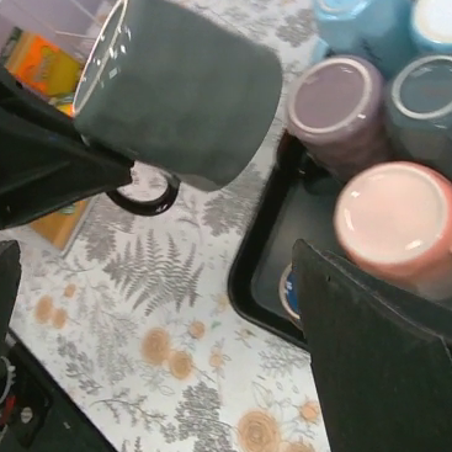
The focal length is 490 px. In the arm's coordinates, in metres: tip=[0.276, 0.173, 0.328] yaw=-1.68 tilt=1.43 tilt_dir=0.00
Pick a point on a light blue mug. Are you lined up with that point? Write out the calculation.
Light blue mug: pixel (362, 3)
Where the gripper would land if lowered vertically: (425, 373)
Error right in the picture ≈ 0.049 m, after correcting for the viewing angle (in raw pixels, the point is left of the landing spot)
Error up in the picture ≈ 0.260 m
Picture right, in the arm's axes = (cos(yaw), sin(yaw)) = (cos(-1.68), sin(-1.68)) = (-0.109, -0.994)
Picture up, in the arm's axes = (-sin(yaw), cos(yaw)) = (0.994, -0.109)
Move = error right × picture right + error up × picture up = 0.049 × (-0.109, -0.994) + 0.260 × (0.994, -0.109) = (0.253, -0.077) m
Goal = tip + move = (0.276, 0.173) + (0.253, -0.077) = (0.529, 0.096) m
Length of the move = √(0.253² + (-0.077)²) = 0.264 m
Lined up (within 0.02 m)? 0.264 ≥ 0.02, so no
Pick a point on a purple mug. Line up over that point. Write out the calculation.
Purple mug: pixel (335, 100)
Where the gripper would land if lowered vertically: (425, 373)
Error right in the picture ≈ 0.005 m, after correcting for the viewing angle (in raw pixels, the point is left of the landing spot)
Error up in the picture ≈ 0.201 m
Picture right, in the arm's axes = (cos(yaw), sin(yaw)) = (cos(-1.68), sin(-1.68)) = (-0.109, -0.994)
Picture up, in the arm's axes = (-sin(yaw), cos(yaw)) = (0.994, -0.109)
Move = error right × picture right + error up × picture up = 0.005 × (-0.109, -0.994) + 0.201 × (0.994, -0.109) = (0.199, -0.027) m
Goal = tip + move = (0.276, 0.173) + (0.199, -0.027) = (0.475, 0.146) m
Length of the move = √(0.199² + (-0.027)²) = 0.201 m
Lined up before the move (within 0.02 m)? 0.201 ≥ 0.02, so no
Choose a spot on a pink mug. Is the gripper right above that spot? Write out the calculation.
Pink mug: pixel (407, 227)
Where the gripper would land if lowered vertically: (425, 373)
Error right in the picture ≈ 0.032 m, after correcting for the viewing angle (in raw pixels, the point is left of the landing spot)
Error up in the picture ≈ 0.079 m
Picture right, in the arm's axes = (cos(yaw), sin(yaw)) = (cos(-1.68), sin(-1.68)) = (-0.109, -0.994)
Picture up, in the arm's axes = (-sin(yaw), cos(yaw)) = (0.994, -0.109)
Move = error right × picture right + error up × picture up = 0.032 × (-0.109, -0.994) + 0.079 × (0.994, -0.109) = (0.075, -0.040) m
Goal = tip + move = (0.276, 0.173) + (0.075, -0.040) = (0.351, 0.133) m
Length of the move = √(0.075² + (-0.040)²) = 0.085 m
Lined up (within 0.02 m)? 0.085 ≥ 0.02, so no
